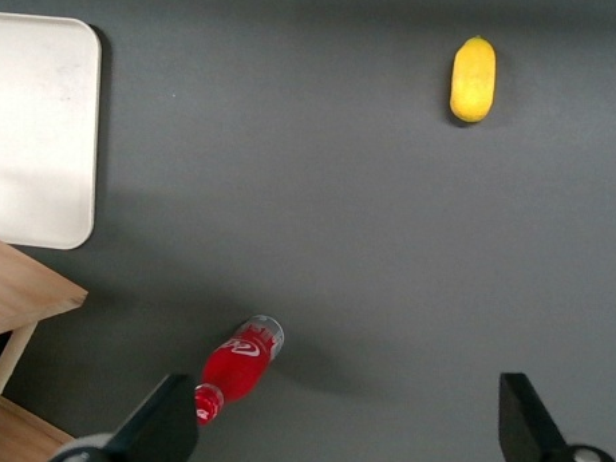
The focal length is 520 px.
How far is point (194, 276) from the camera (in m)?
0.615
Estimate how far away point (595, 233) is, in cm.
58.7
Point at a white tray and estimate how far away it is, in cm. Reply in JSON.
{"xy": [18, 75], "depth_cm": 60.4}
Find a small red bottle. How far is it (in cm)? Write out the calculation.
Pixel: (232, 370)
Edge pixels: (215, 350), (252, 387)
Size in the image = sqrt((252 - 215)^2 + (387 - 350)^2) = 52 px
Physical size: about 5.1 cm
Distance from the camera = focal length * physical size / size in the image = 520 * 5.1 / 52 = 51.0 cm
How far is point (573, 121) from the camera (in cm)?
57.7
